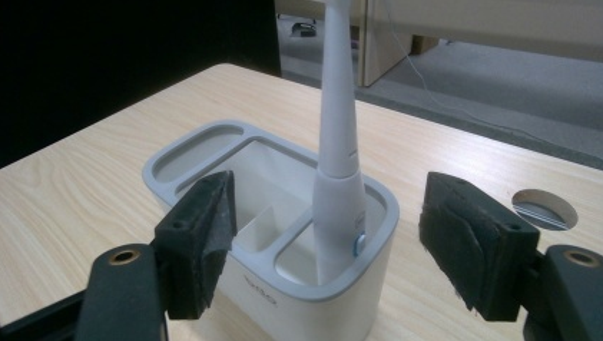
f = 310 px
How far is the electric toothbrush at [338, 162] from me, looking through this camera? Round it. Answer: 11 cm
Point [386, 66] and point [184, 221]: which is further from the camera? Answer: point [386, 66]
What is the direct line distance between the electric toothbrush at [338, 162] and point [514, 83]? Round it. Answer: 192 cm
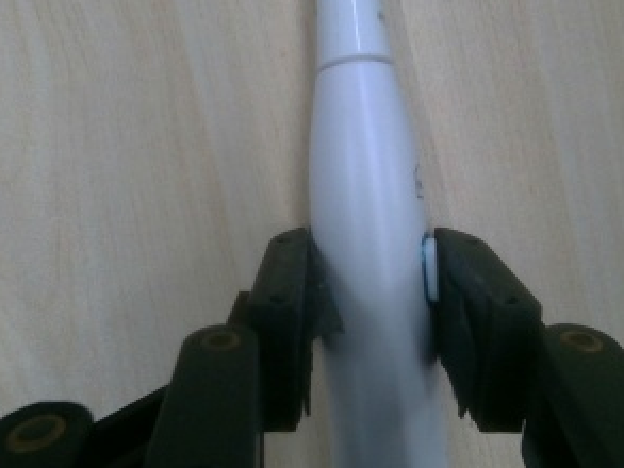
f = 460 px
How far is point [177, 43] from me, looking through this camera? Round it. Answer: 11 cm
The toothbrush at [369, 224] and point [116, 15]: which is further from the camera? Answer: point [116, 15]
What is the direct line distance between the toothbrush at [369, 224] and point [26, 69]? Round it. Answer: 9 cm
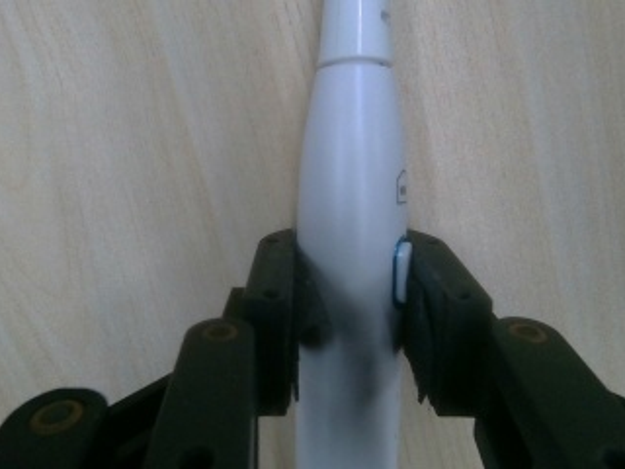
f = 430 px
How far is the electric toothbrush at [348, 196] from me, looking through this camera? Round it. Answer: 8 cm
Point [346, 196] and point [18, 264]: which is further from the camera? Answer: point [18, 264]
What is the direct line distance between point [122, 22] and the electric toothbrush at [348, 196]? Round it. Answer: 7 cm
